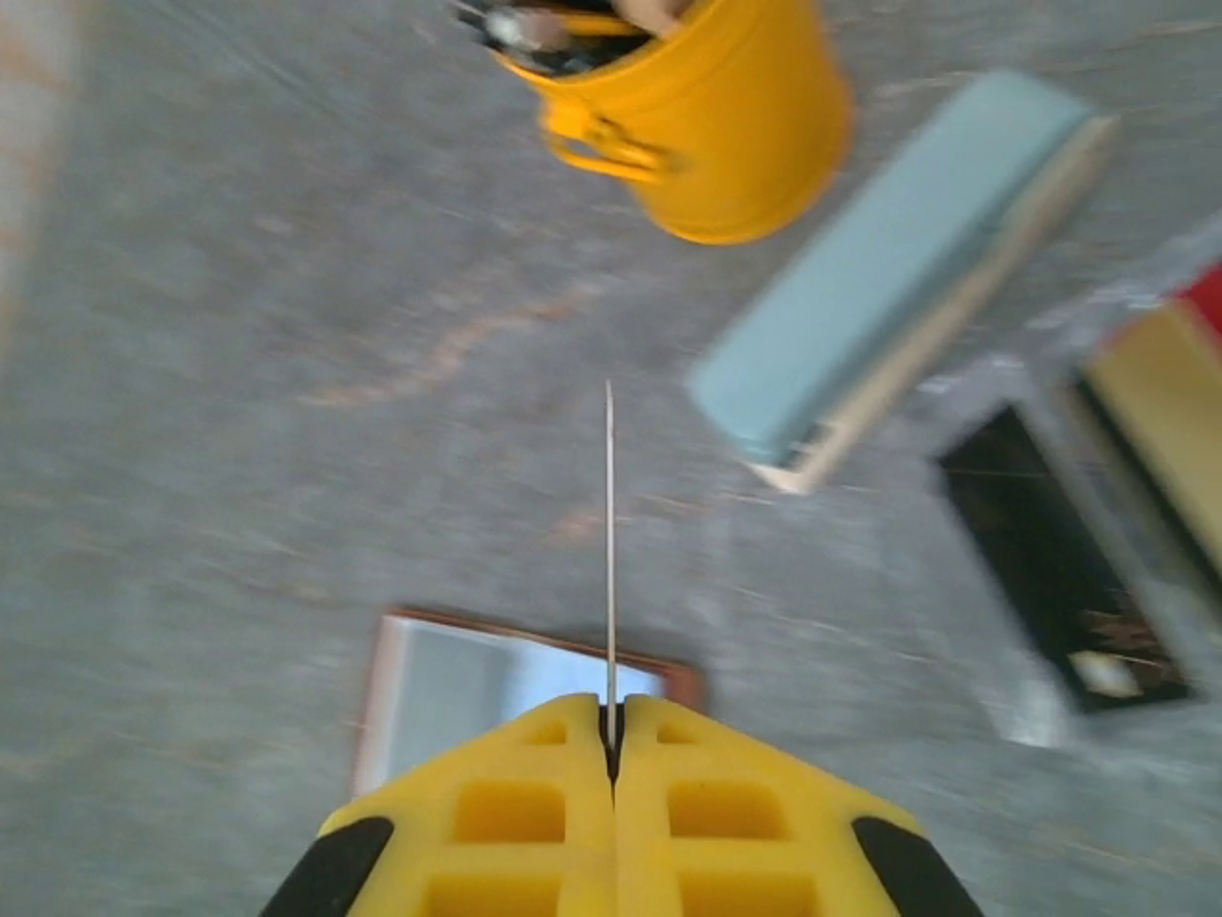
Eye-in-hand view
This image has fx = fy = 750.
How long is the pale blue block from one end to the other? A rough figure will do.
around 5 inches
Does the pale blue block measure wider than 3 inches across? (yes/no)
No.
